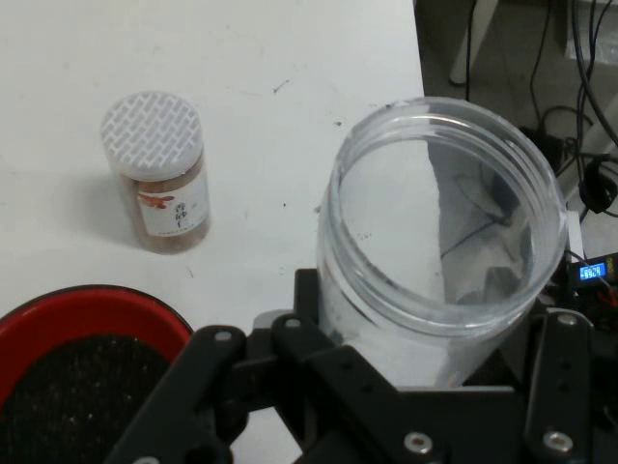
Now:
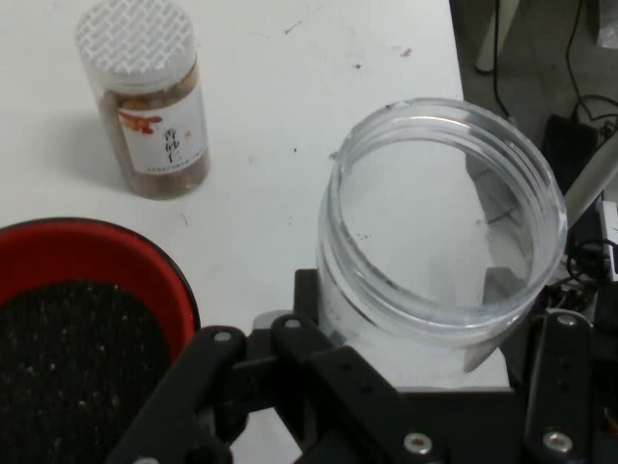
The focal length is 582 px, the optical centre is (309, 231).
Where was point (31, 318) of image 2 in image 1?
[66, 372]
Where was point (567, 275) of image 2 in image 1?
hidden
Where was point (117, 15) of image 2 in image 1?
[135, 112]
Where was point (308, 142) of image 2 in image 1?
[297, 197]
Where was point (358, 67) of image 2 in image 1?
[339, 124]
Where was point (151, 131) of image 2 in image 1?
[164, 207]
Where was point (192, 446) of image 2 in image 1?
on the gripper
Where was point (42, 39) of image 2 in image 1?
[53, 101]
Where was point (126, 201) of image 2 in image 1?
[138, 257]
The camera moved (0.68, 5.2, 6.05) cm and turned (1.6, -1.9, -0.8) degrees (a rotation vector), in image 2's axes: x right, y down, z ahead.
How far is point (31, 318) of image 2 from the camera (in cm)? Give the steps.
Match in image 1: (66, 372)
Lens distortion: small
With the camera's turn undone = (66, 372) rotated by (-1.6, 1.9, 0.8) degrees = (85, 384)
Parallax in y = 384 - 318 = 66 px
Pixels from centre = 384 - 231 = 153 px
Depth = (focal length * move down - pixels from centre * move ahead) / parallax = (582 * 5.2 - 153 * 6.05) / 66 = (3026.4 - 925.65) / 66 = 2100.75 / 66 = 31.8 cm
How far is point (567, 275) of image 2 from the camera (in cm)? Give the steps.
Match in image 1: hidden, so can't triangulate
Depth by eye ~ 103.0 cm
